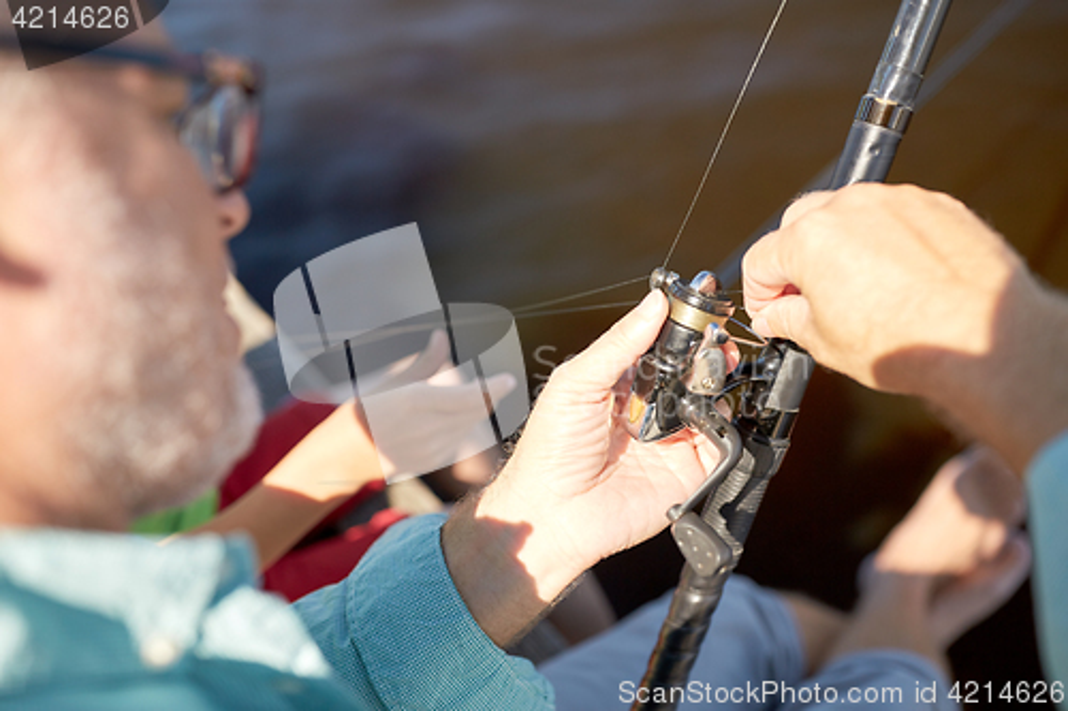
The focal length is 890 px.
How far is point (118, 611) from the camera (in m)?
0.287
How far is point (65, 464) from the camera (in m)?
0.308
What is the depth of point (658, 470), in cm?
45.2
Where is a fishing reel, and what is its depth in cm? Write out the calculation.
Position in the image: (690, 402)
Endpoints: (676, 274), (703, 575)
Span in pixels = √((703 − 676)² + (575 − 274)²) = 302 px
Physical span ≈ 13.5 cm
Distance = focal length × physical span ÷ span in pixels = 890 × 13.5 ÷ 302 = 39.8 cm
